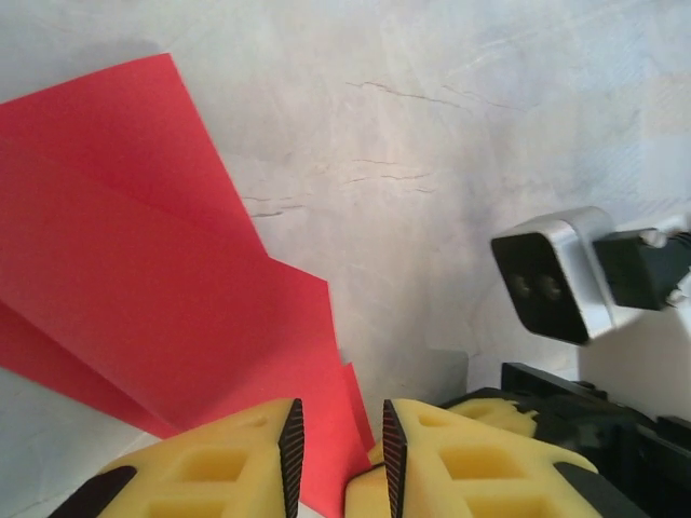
What's the camera depth reading for the surface at (580,463) (metres)?
About 0.06 m
What's the camera depth reading for the surface at (479,310) (metres)?
About 0.20 m
Depth reading at the surface at (255,462) (metres)?
About 0.06 m
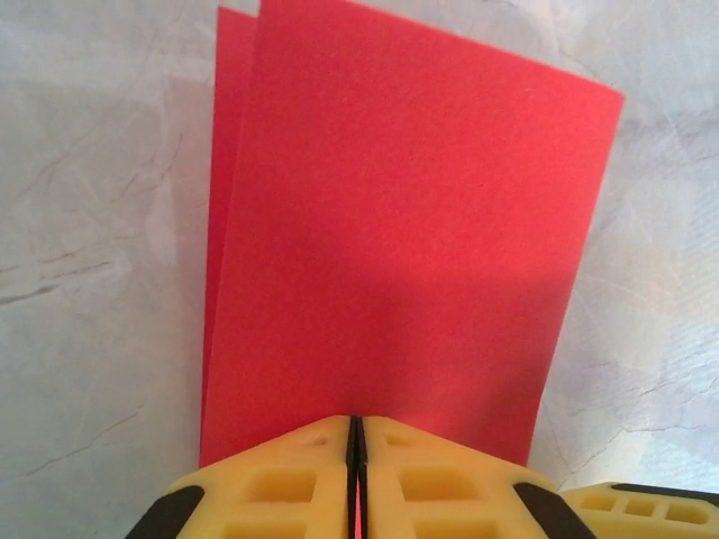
What's the camera depth reading for the surface at (443,421) (metres)?
About 0.11 m
What's the camera depth reading for the surface at (333,339) (metres)?
About 0.09 m
Depth reading at the surface at (235,393) (metres)?
About 0.08 m
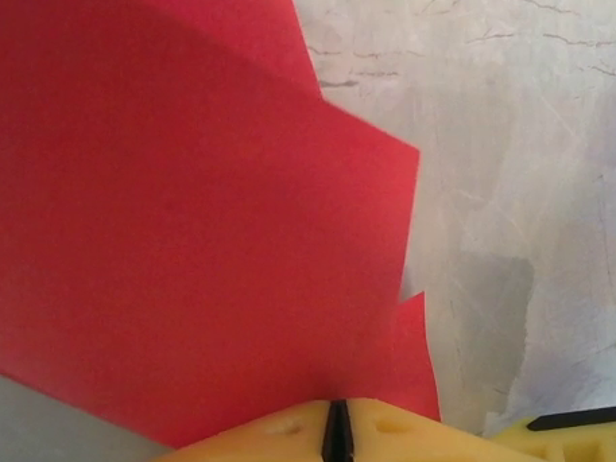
What's the camera depth reading for the surface at (255,195) (metres)?
About 0.07 m
What's the camera depth reading for the surface at (142,255) (metres)?
About 0.07 m
Depth reading at the surface at (220,77) (metres)?
About 0.07 m
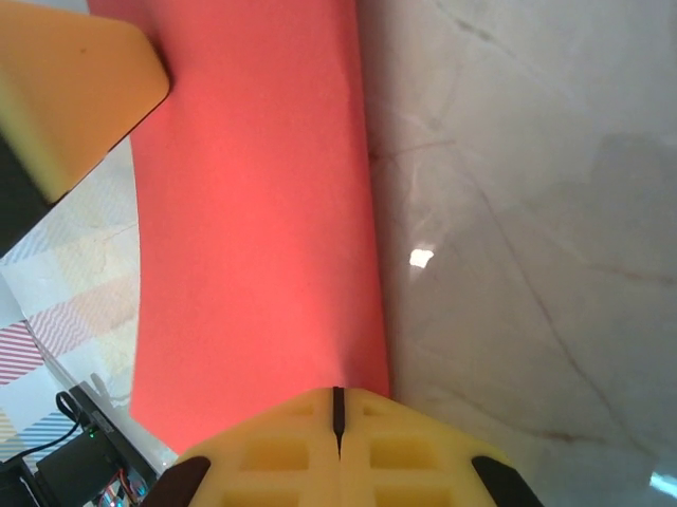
What's the camera depth reading for the surface at (17,227) (metres)?
About 0.07 m
What's the camera depth reading for the surface at (48,299) (metres)?
About 0.37 m
Depth reading at the surface at (38,354) (metres)?
About 0.64 m
